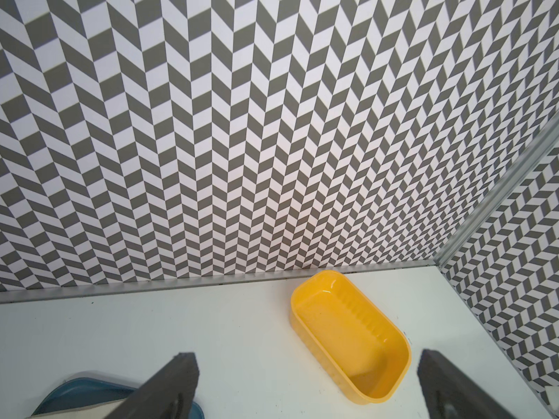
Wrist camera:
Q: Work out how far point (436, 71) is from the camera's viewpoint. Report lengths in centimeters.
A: The camera is 36.5cm from point (436, 71).
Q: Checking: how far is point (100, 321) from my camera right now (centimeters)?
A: I'd estimate 43.3cm.
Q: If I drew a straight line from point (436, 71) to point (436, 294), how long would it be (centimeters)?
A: It's about 56.0cm.
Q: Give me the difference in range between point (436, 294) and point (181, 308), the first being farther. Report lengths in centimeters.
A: Estimated 17.2cm.
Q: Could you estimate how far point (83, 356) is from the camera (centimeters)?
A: 39.1cm from the camera.
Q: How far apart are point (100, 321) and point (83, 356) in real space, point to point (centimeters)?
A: Close to 5.5cm.
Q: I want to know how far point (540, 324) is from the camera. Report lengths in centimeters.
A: Around 52.1cm.
